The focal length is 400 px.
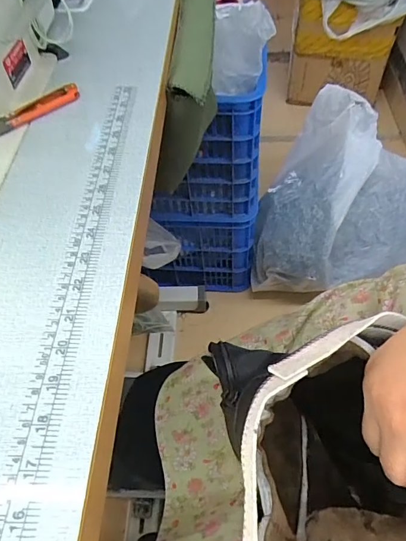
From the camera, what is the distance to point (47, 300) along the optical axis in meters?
0.29

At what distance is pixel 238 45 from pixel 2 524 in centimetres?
69.6

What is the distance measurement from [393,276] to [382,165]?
25.64 inches

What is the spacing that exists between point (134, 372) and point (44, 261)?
70.0 centimetres

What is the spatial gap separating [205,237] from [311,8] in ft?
3.59

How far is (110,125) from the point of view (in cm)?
41.5

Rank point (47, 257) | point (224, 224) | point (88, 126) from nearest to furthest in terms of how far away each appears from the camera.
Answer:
1. point (47, 257)
2. point (88, 126)
3. point (224, 224)

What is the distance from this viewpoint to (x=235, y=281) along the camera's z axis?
115.5 cm

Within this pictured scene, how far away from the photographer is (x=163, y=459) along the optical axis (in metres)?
0.45

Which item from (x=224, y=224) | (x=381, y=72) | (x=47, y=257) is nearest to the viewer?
(x=47, y=257)

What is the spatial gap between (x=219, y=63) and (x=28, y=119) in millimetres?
386

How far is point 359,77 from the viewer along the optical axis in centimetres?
163.3

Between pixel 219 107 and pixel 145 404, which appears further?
pixel 219 107

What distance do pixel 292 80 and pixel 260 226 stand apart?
38.85 inches

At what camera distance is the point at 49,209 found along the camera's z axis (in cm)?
35.1

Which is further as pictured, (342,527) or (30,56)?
(30,56)

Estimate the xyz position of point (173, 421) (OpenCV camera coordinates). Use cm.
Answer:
(-3.4, 17.5, 45.5)

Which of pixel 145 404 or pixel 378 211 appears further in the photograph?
pixel 378 211

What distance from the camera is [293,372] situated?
8.17 inches

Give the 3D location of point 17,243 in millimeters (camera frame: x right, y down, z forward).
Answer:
(-147, -20, 329)

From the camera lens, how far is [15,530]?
8.24 inches

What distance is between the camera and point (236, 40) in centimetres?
66.3

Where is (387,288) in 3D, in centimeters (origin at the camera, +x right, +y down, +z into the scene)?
(20.2, 2.0, 42.8)
